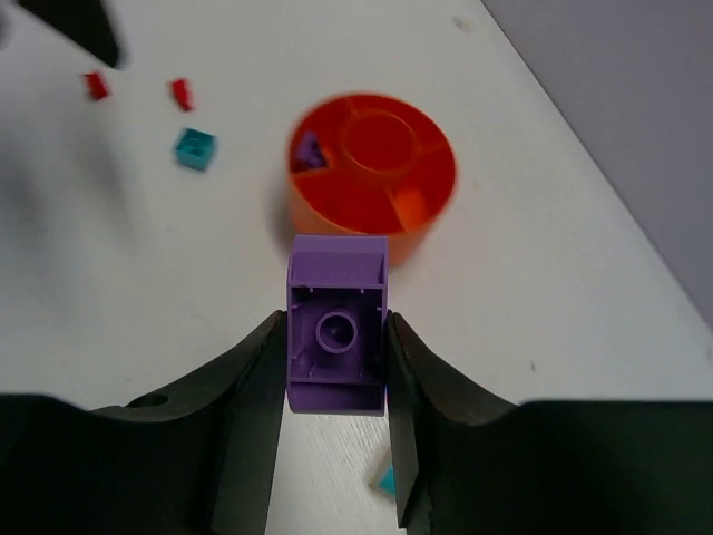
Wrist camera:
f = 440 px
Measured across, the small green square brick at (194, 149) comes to 0.04 meters.
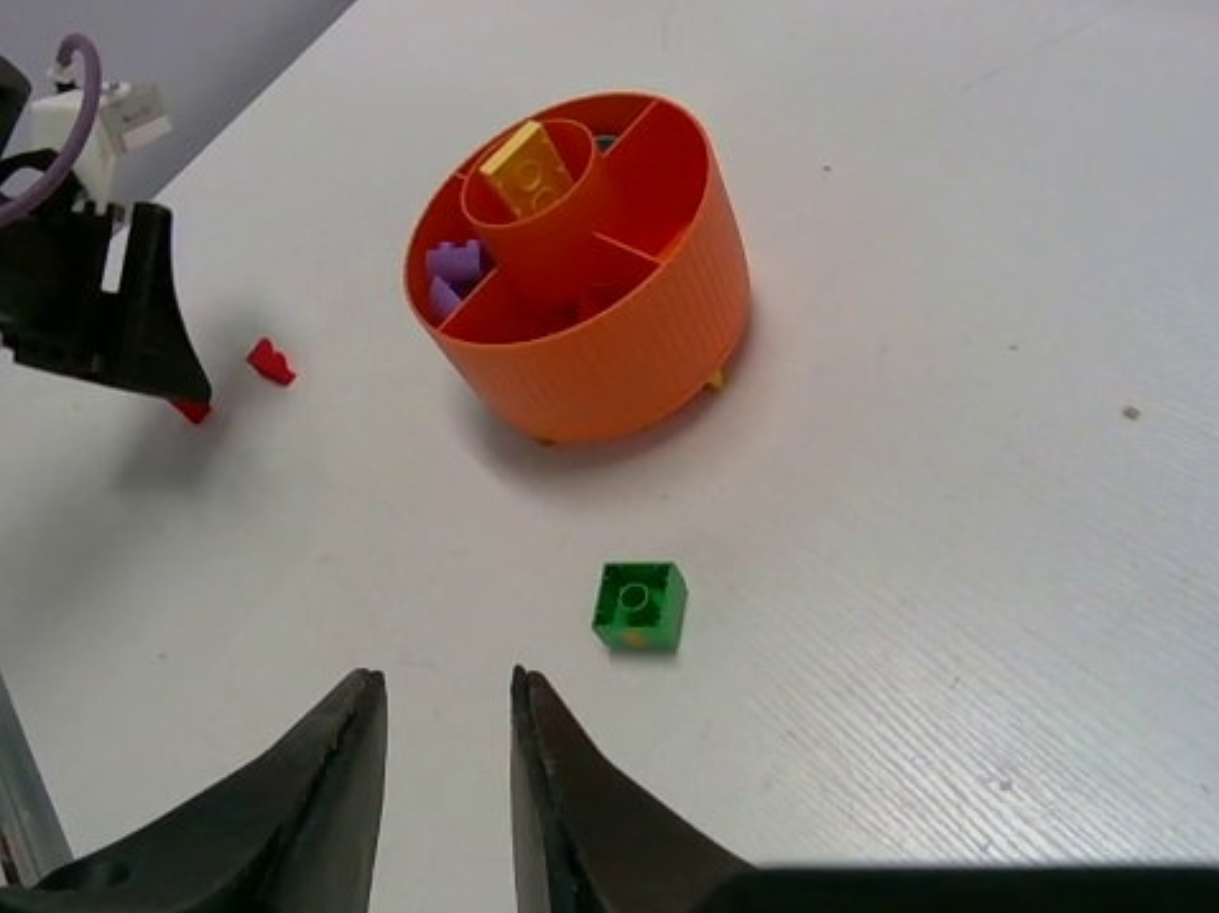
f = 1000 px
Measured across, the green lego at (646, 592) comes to 0.04 meters.
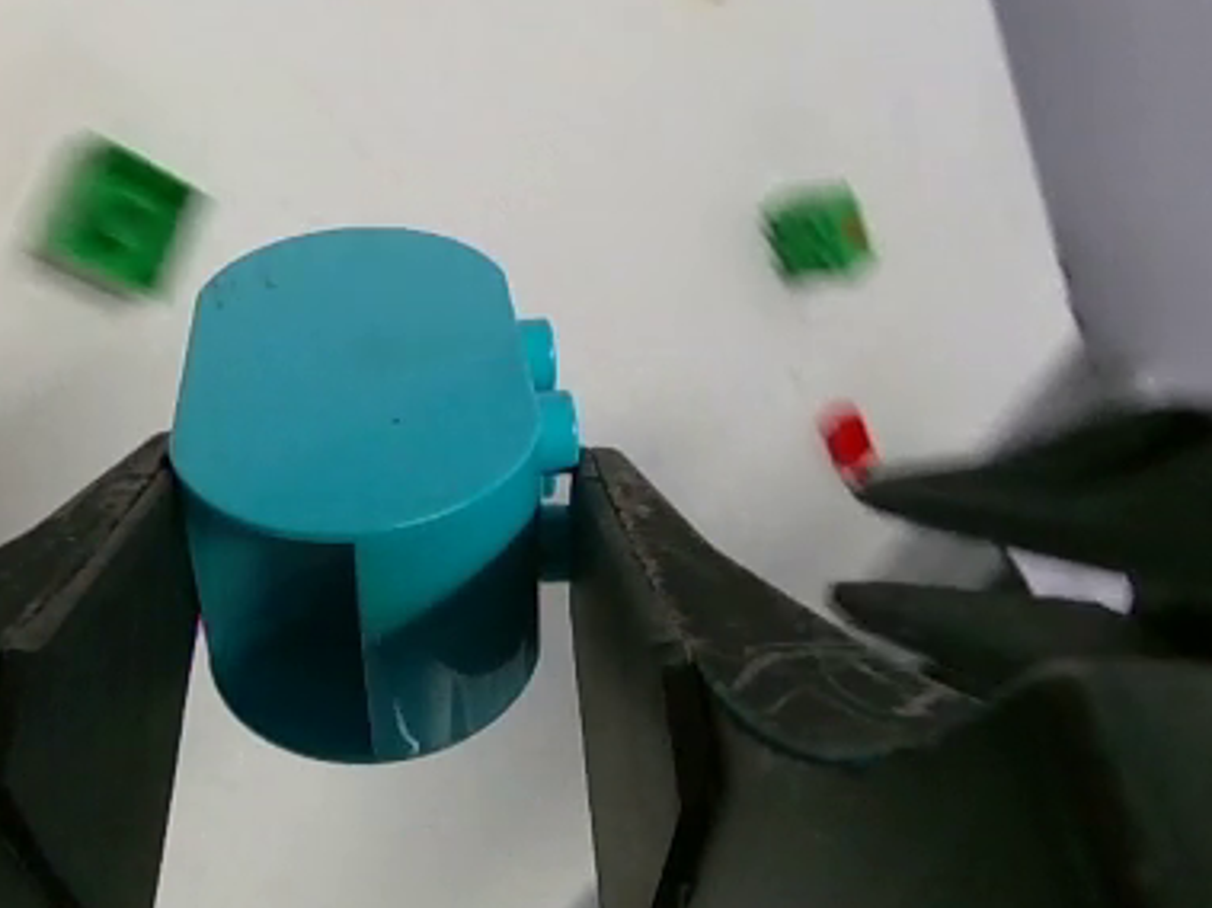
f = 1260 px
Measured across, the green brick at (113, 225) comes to 0.03 meters.
